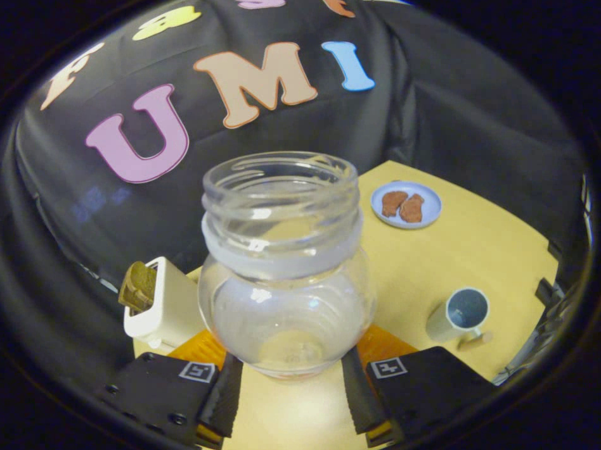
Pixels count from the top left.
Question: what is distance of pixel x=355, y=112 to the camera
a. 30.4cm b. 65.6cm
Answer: b

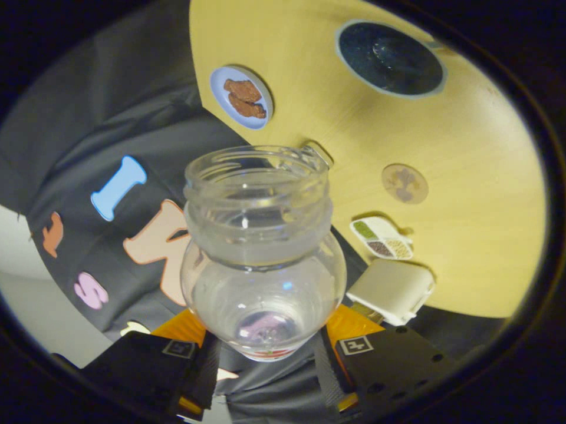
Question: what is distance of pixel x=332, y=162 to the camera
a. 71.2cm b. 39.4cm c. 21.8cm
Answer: b

